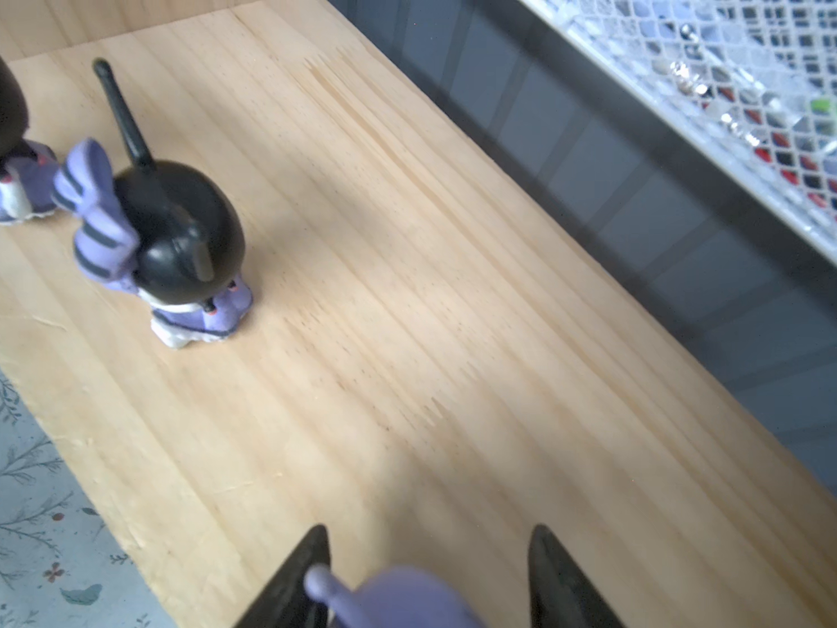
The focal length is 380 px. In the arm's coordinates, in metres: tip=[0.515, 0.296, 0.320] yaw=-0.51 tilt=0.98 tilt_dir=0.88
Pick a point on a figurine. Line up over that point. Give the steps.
Figurine: pixel (160, 237)
Where the gripper would land: (404, 544)
Error right in the image ≈ -0.069 m
Error up in the image ≈ 0.060 m
Image right, in the arm's axes = (cos(yaw), sin(yaw)) = (cos(-0.51), sin(-0.51)) = (0.873, -0.488)
Image up, in the arm's axes = (-sin(yaw), cos(yaw)) = (0.488, 0.873)
Move = error right × image right + error up × image up = -0.069 × (0.873, -0.488) + 0.060 × (0.488, 0.873) = (-0.031, 0.086) m
Target = tip + move = (0.515, 0.296) + (-0.031, 0.086) = (0.484, 0.382) m
Length of the move = √((-0.031)² + 0.086²) = 0.091 m
Already lined up (within 0.02 m)? 0.091 ≥ 0.02, so no
